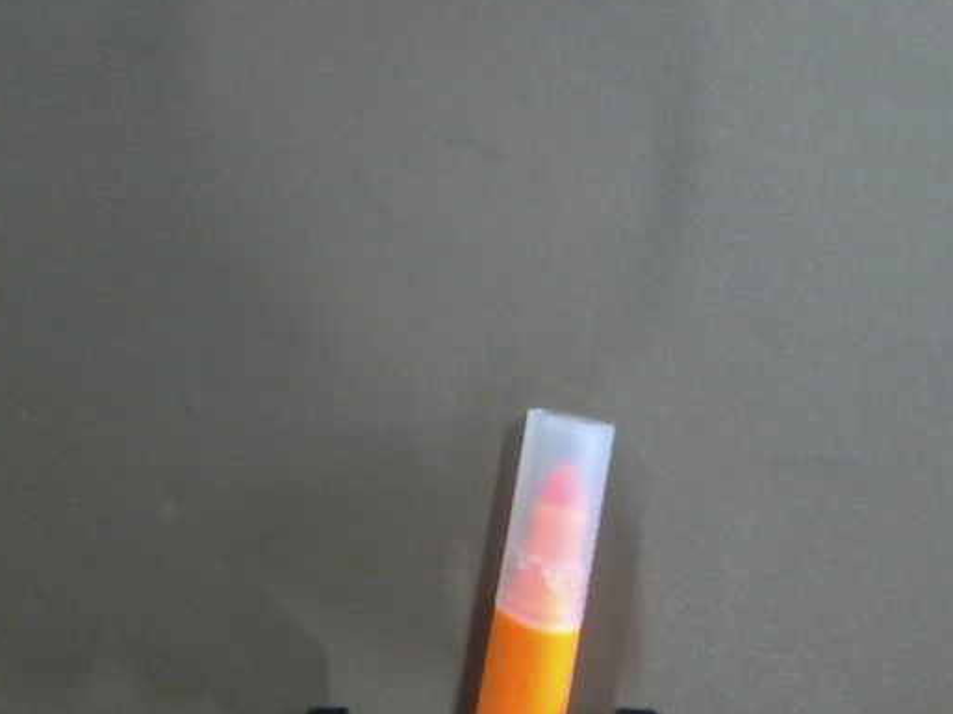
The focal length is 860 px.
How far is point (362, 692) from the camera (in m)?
0.159
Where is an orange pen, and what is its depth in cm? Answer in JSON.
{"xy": [564, 449], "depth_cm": 15.5}
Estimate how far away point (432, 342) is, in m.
0.162
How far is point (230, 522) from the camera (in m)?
0.160
